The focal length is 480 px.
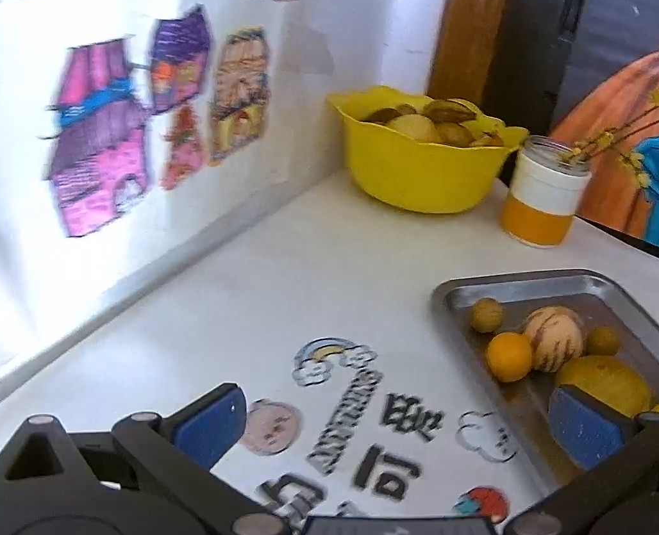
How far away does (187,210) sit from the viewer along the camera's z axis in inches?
13.10

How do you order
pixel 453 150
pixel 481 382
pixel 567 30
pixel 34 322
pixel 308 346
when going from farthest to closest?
pixel 567 30 > pixel 453 150 > pixel 308 346 > pixel 481 382 > pixel 34 322

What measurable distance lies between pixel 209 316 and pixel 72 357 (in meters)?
0.101

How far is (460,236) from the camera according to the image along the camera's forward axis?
1.539ft

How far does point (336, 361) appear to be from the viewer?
30.3 centimetres

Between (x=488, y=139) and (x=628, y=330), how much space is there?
238mm

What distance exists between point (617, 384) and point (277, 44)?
1.172 ft

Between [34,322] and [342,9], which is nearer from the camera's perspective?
[34,322]

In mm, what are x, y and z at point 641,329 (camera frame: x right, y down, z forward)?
(267, 53, 345)

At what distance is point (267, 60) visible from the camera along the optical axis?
0.361m

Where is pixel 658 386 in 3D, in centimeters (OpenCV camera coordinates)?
(24.9, 9.3, 29.4)

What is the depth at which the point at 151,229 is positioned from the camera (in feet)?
0.989

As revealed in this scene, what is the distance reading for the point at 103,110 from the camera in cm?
23.4

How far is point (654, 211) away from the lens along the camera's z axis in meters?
0.702

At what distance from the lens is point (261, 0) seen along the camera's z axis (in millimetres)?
319

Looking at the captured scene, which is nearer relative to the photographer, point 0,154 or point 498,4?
point 0,154

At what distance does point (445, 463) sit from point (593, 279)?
10.19 inches

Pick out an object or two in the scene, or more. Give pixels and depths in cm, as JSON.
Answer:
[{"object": "tray", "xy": [522, 282], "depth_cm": 38.2}]
